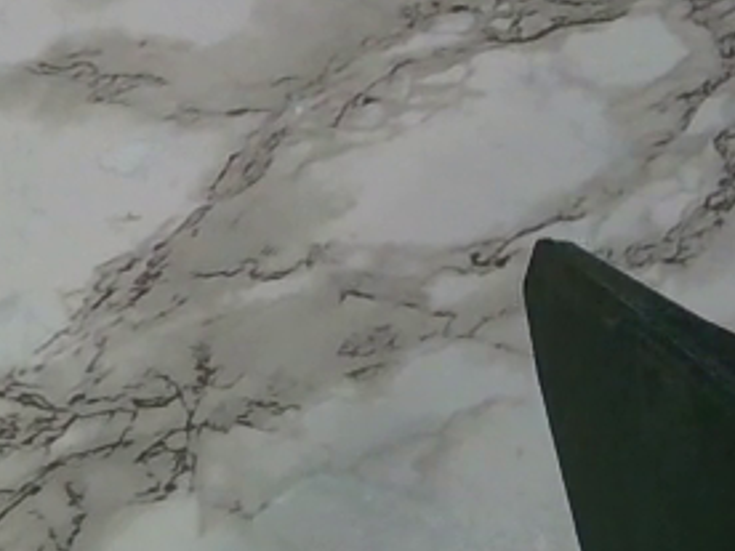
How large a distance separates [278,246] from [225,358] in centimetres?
3.2

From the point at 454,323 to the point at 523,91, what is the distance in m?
0.071

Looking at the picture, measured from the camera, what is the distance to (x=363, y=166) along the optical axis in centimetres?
27.7

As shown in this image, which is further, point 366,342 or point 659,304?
point 366,342

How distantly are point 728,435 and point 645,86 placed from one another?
0.205m

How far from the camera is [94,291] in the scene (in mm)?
264

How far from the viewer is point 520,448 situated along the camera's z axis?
0.799ft

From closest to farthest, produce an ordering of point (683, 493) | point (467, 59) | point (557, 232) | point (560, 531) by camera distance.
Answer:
point (683, 493) < point (560, 531) < point (557, 232) < point (467, 59)

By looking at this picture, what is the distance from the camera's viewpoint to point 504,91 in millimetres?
286

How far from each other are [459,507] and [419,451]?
1.5cm

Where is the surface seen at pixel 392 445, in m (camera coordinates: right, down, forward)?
(0.005, 0.038, 0.245)

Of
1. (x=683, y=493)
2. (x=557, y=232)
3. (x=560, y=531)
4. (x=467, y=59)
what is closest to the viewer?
(x=683, y=493)

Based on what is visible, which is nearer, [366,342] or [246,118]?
[366,342]

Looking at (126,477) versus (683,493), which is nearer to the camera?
(683,493)

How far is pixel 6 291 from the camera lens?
26.4 centimetres

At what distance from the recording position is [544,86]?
28.6cm

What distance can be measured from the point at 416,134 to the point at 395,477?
0.300 ft

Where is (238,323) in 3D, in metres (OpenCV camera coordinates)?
(-0.032, 0.011, 0.258)

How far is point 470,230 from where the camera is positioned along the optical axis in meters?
0.267

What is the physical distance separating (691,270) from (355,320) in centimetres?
8.1

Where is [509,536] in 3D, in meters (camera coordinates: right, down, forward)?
(0.029, 0.055, 0.235)

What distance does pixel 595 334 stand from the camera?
0.127 meters

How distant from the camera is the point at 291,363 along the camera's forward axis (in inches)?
9.98
